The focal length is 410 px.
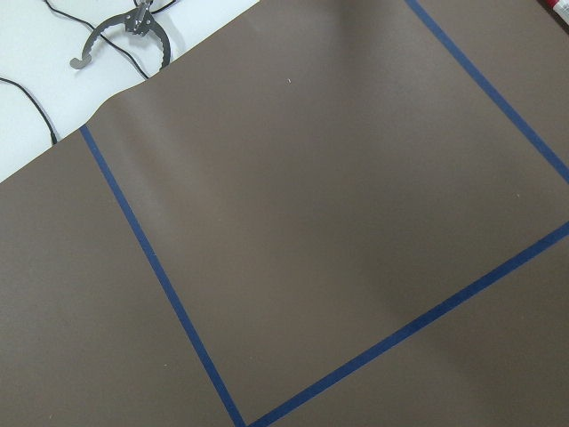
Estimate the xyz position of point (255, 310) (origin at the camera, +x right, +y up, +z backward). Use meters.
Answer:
(-0.030, -0.100, -0.431)

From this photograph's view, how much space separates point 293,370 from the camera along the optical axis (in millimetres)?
413

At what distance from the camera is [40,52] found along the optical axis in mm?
675

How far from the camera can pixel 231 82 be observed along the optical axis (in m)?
0.484

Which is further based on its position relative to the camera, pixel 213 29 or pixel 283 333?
pixel 213 29

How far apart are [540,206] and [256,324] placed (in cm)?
30.4

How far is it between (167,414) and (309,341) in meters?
0.167

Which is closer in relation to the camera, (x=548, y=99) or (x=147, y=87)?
(x=548, y=99)

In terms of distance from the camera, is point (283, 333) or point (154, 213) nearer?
point (283, 333)

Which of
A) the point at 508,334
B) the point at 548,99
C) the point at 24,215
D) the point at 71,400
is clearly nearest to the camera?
the point at 508,334

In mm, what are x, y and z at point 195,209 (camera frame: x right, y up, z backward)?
(-100, 6, -463)

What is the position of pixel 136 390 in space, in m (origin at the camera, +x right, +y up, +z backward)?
(-0.157, -0.186, -0.437)

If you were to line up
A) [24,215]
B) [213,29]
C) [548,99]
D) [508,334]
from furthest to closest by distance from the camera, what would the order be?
[213,29] > [24,215] > [548,99] > [508,334]

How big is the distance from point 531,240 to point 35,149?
2.238ft

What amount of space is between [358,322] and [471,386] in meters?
0.116

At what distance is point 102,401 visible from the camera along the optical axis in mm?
441

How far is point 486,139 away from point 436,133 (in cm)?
4.9

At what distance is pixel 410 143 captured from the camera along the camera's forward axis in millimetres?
434

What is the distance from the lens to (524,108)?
1.374ft

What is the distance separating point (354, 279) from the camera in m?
0.419

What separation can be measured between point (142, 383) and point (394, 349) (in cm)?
26.4

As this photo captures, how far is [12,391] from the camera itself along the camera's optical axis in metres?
0.462

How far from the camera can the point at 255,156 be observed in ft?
1.518
